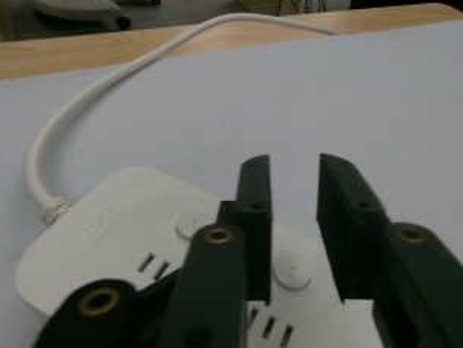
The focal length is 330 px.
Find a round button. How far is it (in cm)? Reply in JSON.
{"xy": [293, 270], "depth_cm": 12.3}
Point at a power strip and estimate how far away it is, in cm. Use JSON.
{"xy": [118, 238], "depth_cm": 12.3}
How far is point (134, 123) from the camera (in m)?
0.211
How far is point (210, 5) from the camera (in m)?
1.817
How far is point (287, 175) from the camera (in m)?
0.199
